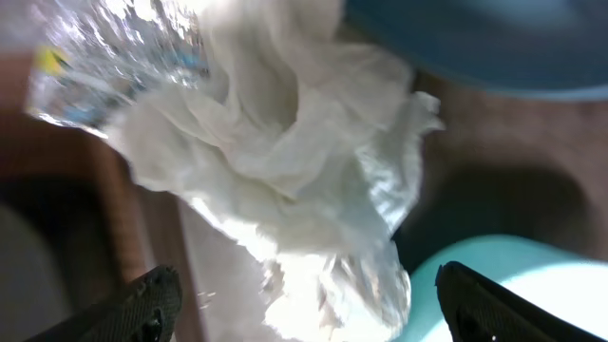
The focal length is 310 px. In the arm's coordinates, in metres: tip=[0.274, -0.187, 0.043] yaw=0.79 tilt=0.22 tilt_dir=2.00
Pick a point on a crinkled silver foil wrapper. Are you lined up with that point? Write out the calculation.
Crinkled silver foil wrapper: pixel (127, 42)
Going straight down, the gripper lands at: (301, 262)
Offset right in the image ≈ -0.056 m
Offset up in the image ≈ 0.072 m
Image right, in the arm's axes = (cos(yaw), sin(yaw)) = (cos(0.79), sin(0.79)) = (0.704, 0.710)
Image up, in the arm's axes = (-sin(yaw), cos(yaw)) = (-0.710, 0.704)
Move = offset right * image right + offset up * image up = -0.056 * (0.704, 0.710) + 0.072 * (-0.710, 0.704) = (-0.091, 0.011) m
Goal = tip + move = (0.274, -0.187) + (-0.091, 0.011) = (0.183, -0.176) m
Length of the move = sqrt((-0.091)^2 + 0.011^2) = 0.092 m
Lined up (within 0.02 m)? 0.092 >= 0.02, so no
